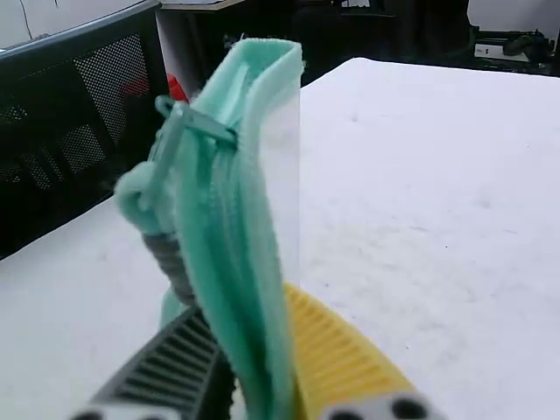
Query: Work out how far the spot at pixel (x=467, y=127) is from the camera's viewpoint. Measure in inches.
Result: About 18.7 inches.
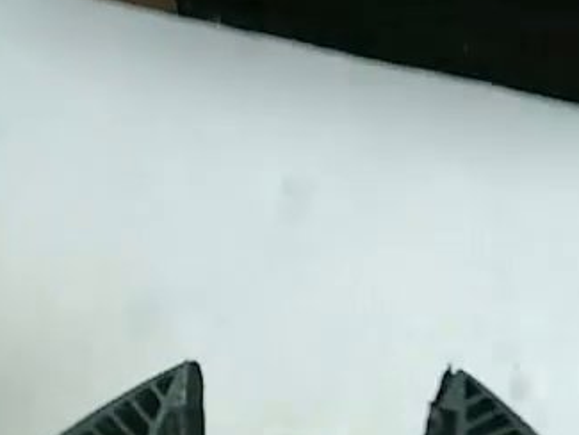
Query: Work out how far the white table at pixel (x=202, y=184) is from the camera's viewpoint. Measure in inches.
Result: About 15.8 inches.
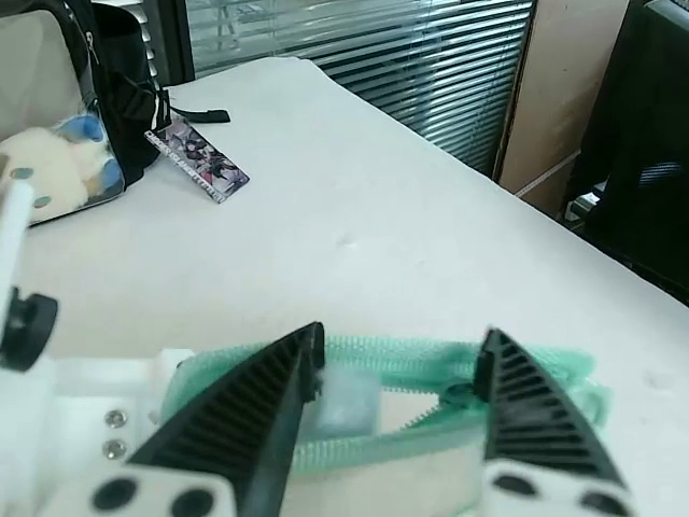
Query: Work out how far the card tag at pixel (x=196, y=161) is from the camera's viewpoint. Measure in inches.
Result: About 19.7 inches.
